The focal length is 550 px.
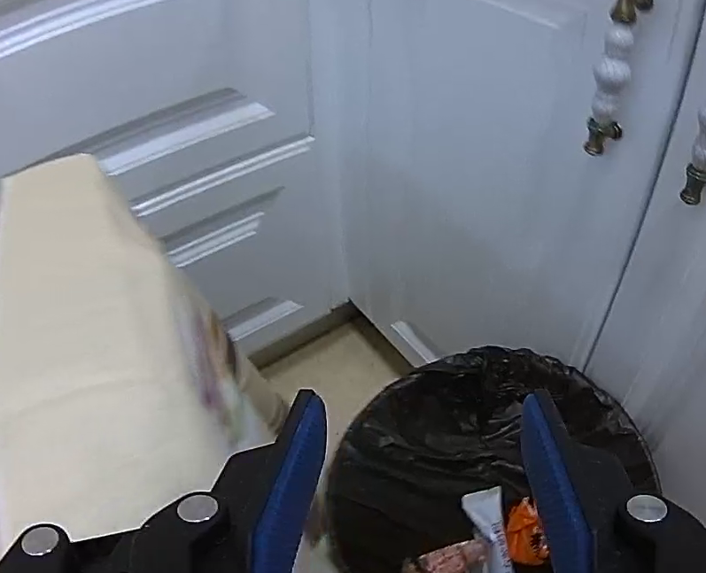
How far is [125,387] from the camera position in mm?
197

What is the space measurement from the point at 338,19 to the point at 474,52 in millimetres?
211

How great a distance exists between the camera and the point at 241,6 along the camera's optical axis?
496 millimetres

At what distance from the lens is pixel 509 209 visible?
459 millimetres

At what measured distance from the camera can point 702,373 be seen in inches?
13.70

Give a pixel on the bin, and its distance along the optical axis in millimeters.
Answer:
[486, 372], 477 millimeters

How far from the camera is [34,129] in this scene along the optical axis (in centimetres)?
44.3

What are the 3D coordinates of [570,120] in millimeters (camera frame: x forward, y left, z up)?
(356, -154, 120)

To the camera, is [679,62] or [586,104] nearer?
[679,62]

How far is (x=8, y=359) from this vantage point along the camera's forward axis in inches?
8.18

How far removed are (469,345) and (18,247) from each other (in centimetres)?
49.3

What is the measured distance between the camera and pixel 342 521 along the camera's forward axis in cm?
39.1

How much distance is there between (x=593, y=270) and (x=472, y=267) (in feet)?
0.53

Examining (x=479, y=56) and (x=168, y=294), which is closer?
(x=168, y=294)

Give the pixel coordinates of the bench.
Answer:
[70, 335]

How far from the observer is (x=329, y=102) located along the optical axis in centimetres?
62.9

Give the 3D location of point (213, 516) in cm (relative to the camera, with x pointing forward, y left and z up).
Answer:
(8.0, 2.3, -3.7)

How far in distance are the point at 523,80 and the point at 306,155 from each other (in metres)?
0.34

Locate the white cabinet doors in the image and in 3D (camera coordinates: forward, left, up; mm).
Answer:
[513, 140], at (417, -128, 118)

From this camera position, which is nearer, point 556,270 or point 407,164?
point 556,270
